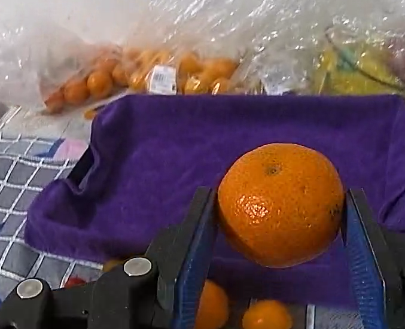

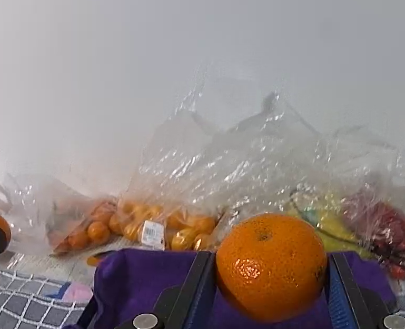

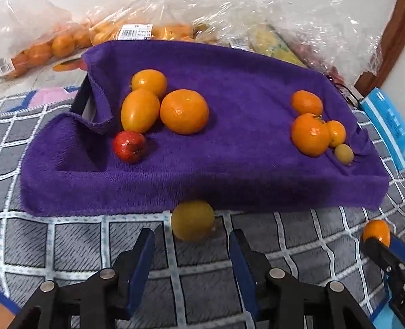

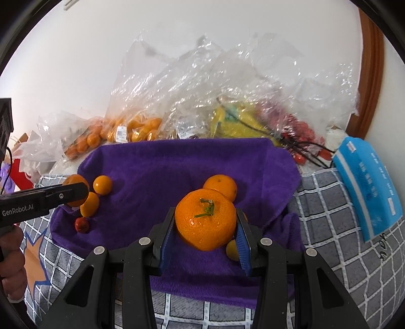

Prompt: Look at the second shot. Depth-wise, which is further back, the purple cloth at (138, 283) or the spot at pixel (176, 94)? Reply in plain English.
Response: The more distant is the spot at pixel (176, 94).

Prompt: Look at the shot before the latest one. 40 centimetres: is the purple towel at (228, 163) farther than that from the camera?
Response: no

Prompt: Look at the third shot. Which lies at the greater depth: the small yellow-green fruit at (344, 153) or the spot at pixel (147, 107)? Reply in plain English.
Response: That's the small yellow-green fruit at (344, 153).

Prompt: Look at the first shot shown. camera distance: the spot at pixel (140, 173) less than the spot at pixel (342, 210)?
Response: no

